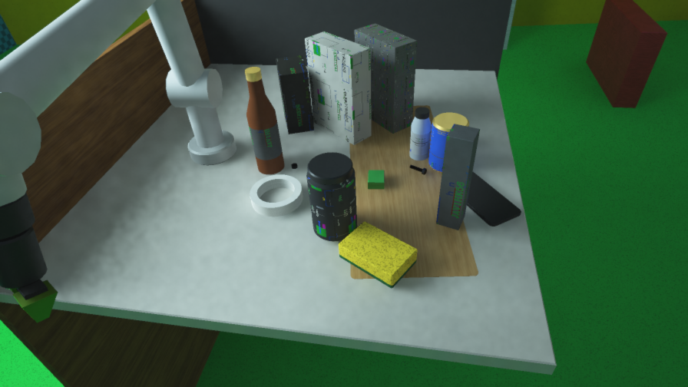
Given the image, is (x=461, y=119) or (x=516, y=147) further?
(x=516, y=147)

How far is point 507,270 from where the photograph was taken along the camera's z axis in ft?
2.382

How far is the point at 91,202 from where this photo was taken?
919mm

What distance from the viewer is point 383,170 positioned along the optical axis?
921mm

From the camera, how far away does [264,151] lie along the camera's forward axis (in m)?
0.922

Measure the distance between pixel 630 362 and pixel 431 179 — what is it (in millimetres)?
1164

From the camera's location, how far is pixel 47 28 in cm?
53.1

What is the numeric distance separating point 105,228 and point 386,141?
24.78 inches

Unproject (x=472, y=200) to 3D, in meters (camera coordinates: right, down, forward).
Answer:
(0.251, 0.014, 0.851)

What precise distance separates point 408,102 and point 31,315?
2.712ft

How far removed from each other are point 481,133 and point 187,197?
689 mm

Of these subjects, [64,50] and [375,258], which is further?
[375,258]

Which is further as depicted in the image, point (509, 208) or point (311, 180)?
point (509, 208)

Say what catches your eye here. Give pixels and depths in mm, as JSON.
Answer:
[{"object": "sponge", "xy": [378, 253], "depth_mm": 726}, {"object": "jar", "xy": [332, 196], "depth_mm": 719}, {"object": "box", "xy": [295, 94], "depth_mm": 1021}, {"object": "block", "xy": [375, 180], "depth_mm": 898}]

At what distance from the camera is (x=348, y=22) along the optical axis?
1.283 metres

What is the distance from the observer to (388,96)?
3.329 ft

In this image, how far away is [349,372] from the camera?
152.3cm

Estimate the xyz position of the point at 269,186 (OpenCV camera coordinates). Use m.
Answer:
(-0.157, -0.015, 0.915)
